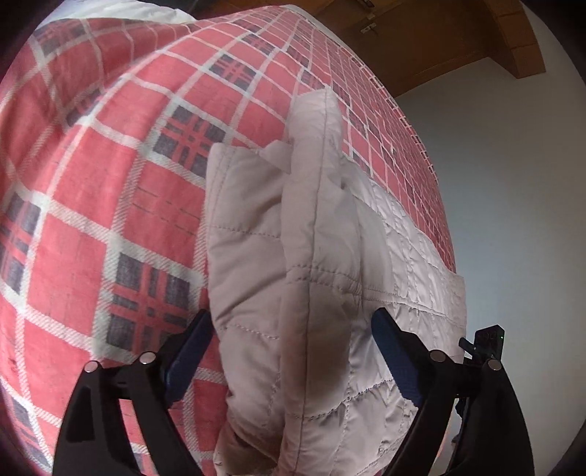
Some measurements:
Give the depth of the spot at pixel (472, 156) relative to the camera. roughly 110.6 centimetres
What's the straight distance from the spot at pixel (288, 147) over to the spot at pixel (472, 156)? roughly 170.1 centimetres
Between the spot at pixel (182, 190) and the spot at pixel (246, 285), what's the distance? roughly 6.2 centimetres
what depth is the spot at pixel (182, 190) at roughly 10.8 centimetres
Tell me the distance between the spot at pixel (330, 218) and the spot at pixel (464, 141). roughly 185.2 centimetres
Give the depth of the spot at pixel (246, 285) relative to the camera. roughly 9.7 centimetres
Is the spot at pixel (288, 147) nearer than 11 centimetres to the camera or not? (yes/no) no
